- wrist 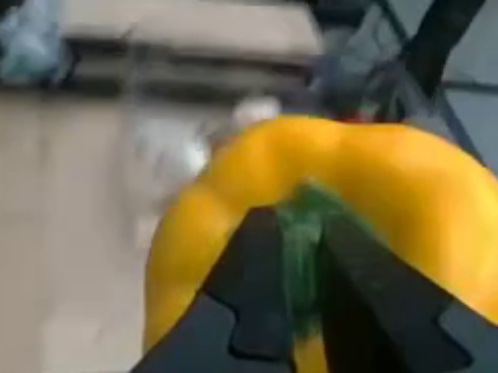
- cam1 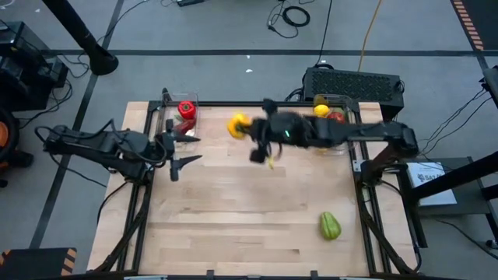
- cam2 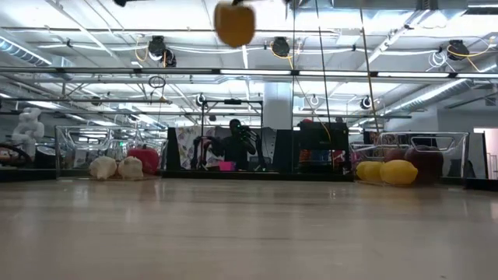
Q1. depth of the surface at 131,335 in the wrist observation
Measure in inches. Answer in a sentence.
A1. From where the picture was taken, the surface at 131,335 in the wrist observation is about 18.1 inches away.

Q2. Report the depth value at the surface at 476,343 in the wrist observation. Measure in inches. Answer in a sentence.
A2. The photo places the surface at 476,343 in the wrist observation at a depth of 2.6 inches.

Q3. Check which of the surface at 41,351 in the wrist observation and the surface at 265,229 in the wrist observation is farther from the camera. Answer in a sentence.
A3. Between the surface at 41,351 in the wrist observation and the surface at 265,229 in the wrist observation, the one lying at greater depth is the surface at 41,351 in the wrist observation.

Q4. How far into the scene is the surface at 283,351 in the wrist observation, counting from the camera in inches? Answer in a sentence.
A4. The surface at 283,351 in the wrist observation lies at roughly 2.6 inches from the camera.

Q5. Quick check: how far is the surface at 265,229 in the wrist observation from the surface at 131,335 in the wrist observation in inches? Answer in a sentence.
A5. From the surface at 265,229 in the wrist observation to the surface at 131,335 in the wrist observation it is 15.1 inches.

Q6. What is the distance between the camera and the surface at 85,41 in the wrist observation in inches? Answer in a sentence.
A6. Looking through the camera, the surface at 85,41 in the wrist observation is about 23.6 inches away.

